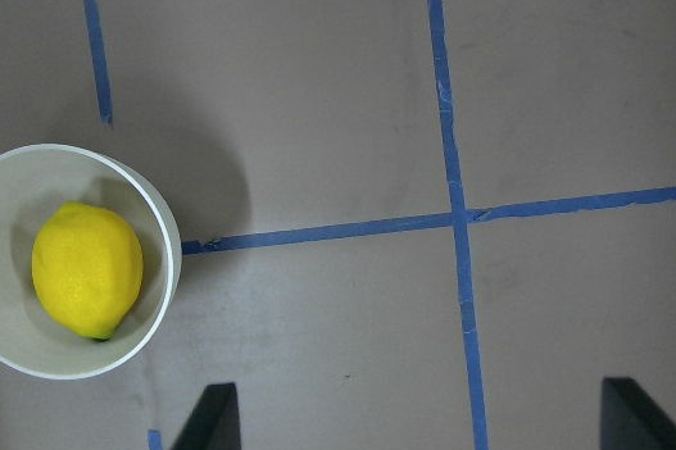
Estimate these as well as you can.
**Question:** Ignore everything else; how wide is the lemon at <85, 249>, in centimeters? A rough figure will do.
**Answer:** 7 cm.

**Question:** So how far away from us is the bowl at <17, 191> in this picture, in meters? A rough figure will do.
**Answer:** 0.40 m.

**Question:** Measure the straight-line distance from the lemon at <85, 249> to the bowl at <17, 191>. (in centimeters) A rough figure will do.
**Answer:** 7 cm.

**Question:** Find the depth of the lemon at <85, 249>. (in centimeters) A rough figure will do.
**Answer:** 38 cm.

